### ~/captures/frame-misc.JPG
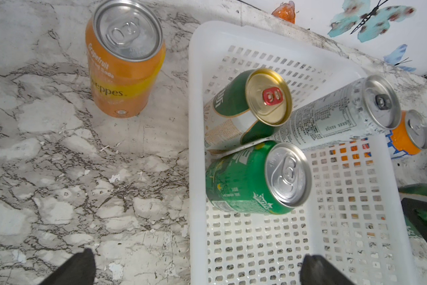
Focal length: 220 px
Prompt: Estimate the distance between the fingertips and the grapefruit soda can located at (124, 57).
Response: Measured from the fingertips, the grapefruit soda can located at (124, 57) is 0.143 m away.

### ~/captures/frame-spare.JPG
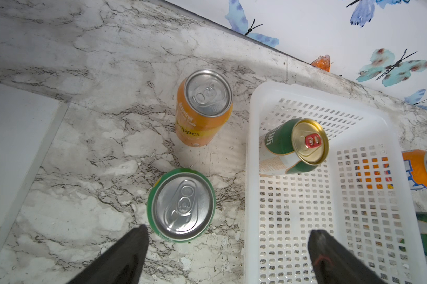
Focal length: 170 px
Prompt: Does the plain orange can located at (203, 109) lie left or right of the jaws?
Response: From the hand's current position, the plain orange can located at (203, 109) is to the left.

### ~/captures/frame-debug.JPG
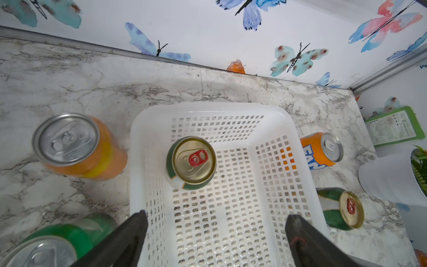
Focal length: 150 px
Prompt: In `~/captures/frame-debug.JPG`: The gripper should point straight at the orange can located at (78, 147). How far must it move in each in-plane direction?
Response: To face the orange can located at (78, 147) head-on, the hand should translate 0.140 m left and 0.009 m up.

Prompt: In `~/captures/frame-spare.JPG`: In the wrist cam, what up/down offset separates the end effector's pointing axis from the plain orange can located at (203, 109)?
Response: Measured in the wrist cam image, the plain orange can located at (203, 109)'s vertical distance from the end effector's aim line is 0.031 m up.

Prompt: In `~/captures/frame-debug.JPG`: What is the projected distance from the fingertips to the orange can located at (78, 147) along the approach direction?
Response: Along where the gripper points, the separation between its tips and the orange can located at (78, 147) is 0.069 m.

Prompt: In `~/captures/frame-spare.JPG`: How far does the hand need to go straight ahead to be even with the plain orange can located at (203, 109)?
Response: Along the tool axis, the plain orange can located at (203, 109) sits beyond the tool tip by 0.114 m.

